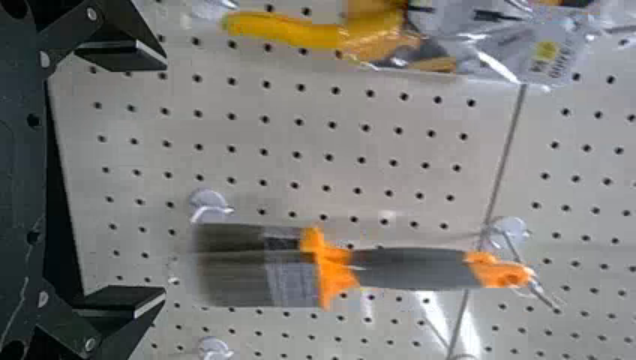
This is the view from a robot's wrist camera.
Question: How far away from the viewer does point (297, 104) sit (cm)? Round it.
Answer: Somewhere near 28 centimeters.

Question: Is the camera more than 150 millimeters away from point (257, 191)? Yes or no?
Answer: Yes.

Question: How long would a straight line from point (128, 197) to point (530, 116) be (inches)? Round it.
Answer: They're about 15 inches apart.

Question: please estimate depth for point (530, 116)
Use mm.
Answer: Approximately 281 millimeters.

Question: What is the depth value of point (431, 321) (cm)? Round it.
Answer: Its depth is about 35 centimeters.

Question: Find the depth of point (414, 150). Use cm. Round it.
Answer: 29 centimeters.

